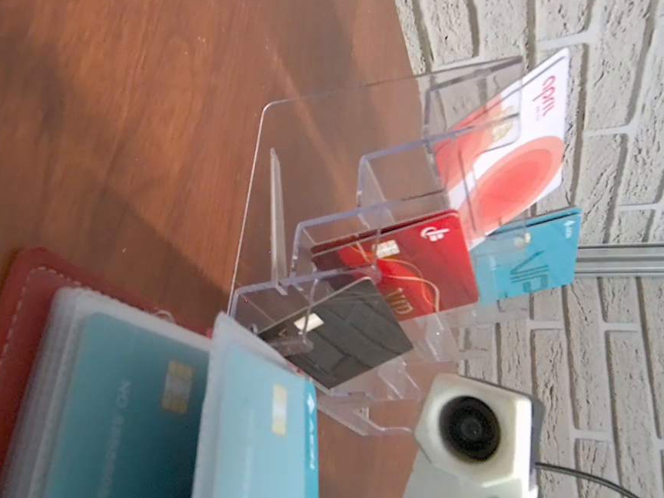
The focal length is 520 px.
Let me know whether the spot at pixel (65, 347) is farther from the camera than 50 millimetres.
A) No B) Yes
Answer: B)
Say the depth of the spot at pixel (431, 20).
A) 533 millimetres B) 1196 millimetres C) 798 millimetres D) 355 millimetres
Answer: A)
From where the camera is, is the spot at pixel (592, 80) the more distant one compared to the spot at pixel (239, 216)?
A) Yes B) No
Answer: A)
